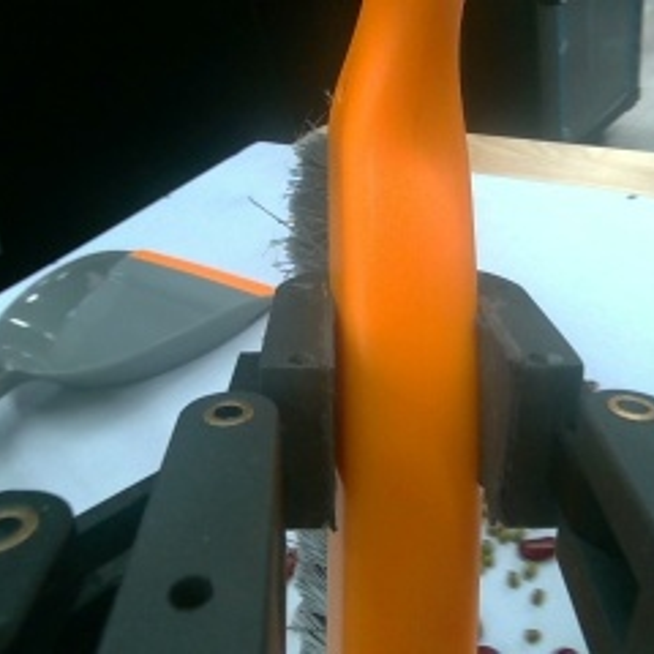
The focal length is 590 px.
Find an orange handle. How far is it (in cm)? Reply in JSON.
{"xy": [404, 538], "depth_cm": 7.9}
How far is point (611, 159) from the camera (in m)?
0.46
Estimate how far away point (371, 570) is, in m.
0.08
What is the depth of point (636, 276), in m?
0.33
